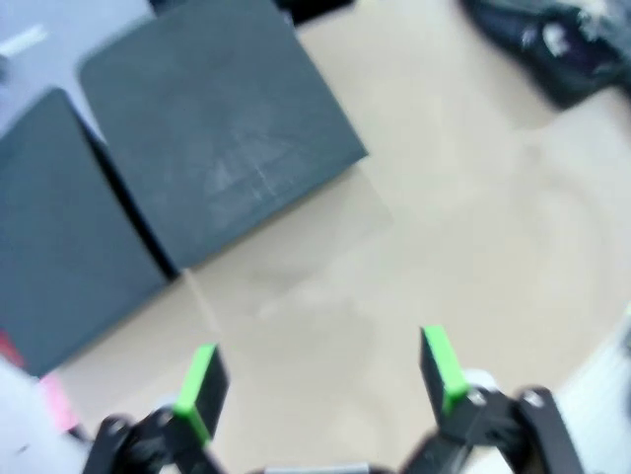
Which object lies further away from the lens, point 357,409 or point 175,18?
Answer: Point 357,409
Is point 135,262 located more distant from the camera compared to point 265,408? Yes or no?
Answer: No
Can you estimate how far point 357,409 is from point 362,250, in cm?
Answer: 17.5 cm
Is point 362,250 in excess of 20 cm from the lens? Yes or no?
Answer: Yes
